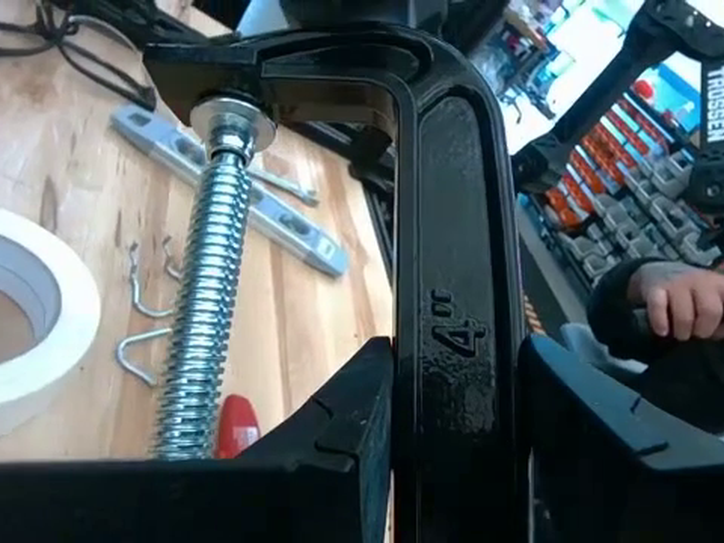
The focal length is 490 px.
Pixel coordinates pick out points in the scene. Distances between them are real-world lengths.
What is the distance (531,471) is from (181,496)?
2.90 inches

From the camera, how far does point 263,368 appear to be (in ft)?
1.162

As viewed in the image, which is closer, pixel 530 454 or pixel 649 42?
pixel 530 454

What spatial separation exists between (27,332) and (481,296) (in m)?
0.268

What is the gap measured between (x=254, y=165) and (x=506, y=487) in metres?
0.475

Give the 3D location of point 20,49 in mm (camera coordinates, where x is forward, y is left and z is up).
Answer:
(413, 266, 175)

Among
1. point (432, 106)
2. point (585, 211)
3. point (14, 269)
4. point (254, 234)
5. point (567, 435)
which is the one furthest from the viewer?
point (585, 211)

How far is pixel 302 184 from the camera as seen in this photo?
1.818 feet

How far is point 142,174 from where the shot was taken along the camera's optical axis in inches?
16.06

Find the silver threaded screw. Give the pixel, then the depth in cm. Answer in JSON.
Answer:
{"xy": [207, 287], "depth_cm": 11.0}

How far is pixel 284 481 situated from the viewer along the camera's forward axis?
0.038m

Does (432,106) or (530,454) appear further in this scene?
(432,106)

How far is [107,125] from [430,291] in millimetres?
406

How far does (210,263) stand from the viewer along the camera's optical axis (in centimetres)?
11.2

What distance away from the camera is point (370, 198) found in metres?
0.636

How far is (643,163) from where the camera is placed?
3140 mm

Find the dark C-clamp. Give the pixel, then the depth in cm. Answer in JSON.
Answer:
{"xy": [448, 257], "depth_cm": 10.4}

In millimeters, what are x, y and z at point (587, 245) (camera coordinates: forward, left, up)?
(3209, -1549, 182)

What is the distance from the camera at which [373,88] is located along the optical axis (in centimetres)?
12.1
